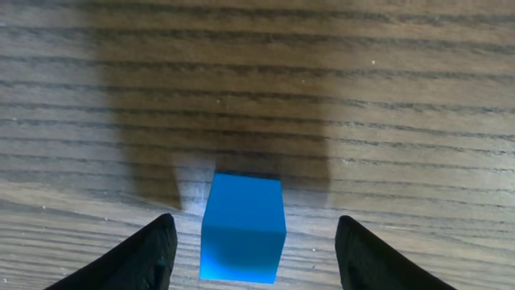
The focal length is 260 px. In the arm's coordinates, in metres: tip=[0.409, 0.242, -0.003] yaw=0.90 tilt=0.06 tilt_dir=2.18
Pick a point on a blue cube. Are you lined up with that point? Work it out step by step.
Blue cube: at (243, 229)
Going straight down, the gripper lands at: (257, 228)
Offset right in the picture ≈ -0.005 m
Offset up in the picture ≈ 0.014 m
Picture right, in the arm's axes = (cos(yaw), sin(yaw)) = (cos(0.90), sin(0.90)) = (0.622, 0.783)
Picture up, in the arm's axes = (-sin(yaw), cos(yaw)) = (-0.783, 0.622)
Move = offset right · picture right + offset up · picture up = -0.005 · (0.622, 0.783) + 0.014 · (-0.783, 0.622) = (-0.014, 0.005) m
New position = tip + move = (0.409, 0.242) + (-0.014, 0.005) = (0.395, 0.247) m
Length of the move = √((-0.014)² + 0.005²) = 0.015 m
Lined up (within 0.02 m)? 0.015 < 0.02, so yes
